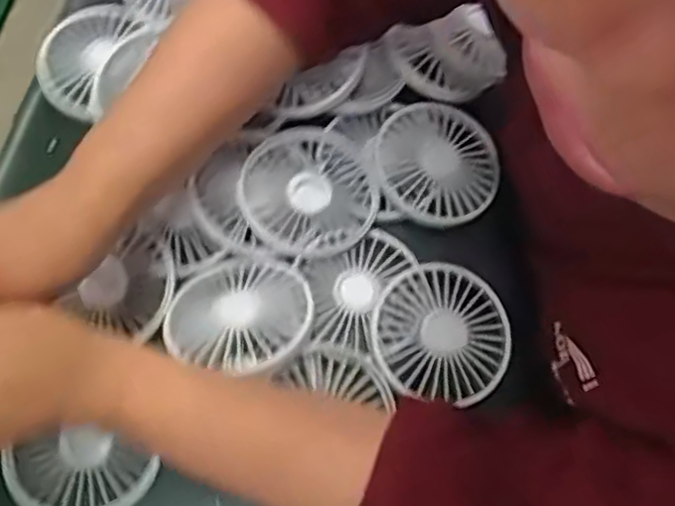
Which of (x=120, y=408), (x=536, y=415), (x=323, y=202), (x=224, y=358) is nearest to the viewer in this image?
(x=120, y=408)

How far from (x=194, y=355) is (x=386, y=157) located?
0.18 meters

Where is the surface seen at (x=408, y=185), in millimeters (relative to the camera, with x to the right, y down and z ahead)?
(46, -44, 460)

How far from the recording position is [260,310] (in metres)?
0.41

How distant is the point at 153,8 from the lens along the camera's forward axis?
502 mm

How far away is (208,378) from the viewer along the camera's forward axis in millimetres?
326

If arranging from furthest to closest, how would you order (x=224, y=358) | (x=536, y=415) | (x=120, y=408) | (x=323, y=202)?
(x=323, y=202) → (x=224, y=358) → (x=536, y=415) → (x=120, y=408)

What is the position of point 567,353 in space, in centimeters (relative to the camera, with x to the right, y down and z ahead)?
(11.1, 4.9, 34.2)

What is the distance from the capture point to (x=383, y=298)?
1.412ft

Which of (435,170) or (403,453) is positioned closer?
(403,453)

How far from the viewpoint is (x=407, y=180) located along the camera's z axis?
1.509 ft

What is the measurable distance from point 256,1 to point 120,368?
20.2 cm

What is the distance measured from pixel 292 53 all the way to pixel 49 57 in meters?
0.19

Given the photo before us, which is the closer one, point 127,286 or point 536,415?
point 536,415

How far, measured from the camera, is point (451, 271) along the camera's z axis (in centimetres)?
44.1

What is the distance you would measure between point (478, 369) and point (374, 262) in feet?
0.30

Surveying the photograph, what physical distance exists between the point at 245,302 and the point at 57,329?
0.14 metres

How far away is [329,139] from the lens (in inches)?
18.58

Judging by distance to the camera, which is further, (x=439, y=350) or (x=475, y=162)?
(x=475, y=162)

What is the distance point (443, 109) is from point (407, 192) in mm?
72

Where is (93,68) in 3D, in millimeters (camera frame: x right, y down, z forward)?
(-165, -125, 478)

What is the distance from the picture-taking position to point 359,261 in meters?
0.45

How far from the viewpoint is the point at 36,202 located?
31.6 cm
